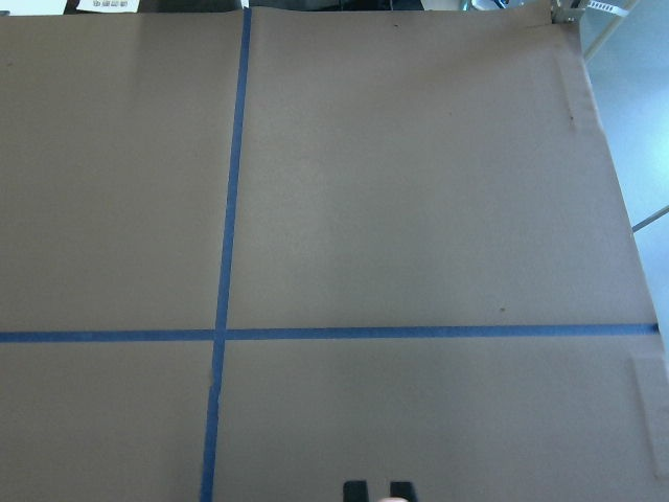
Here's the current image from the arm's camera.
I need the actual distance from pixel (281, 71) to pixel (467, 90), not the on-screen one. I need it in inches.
8.4in.
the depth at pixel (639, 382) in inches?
16.8in.
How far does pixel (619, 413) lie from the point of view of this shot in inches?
16.4in.
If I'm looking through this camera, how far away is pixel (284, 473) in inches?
15.6in.
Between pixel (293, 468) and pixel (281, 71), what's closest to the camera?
Pixel (293, 468).
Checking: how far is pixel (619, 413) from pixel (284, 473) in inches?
11.5in.
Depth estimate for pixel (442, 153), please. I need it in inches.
20.4in.
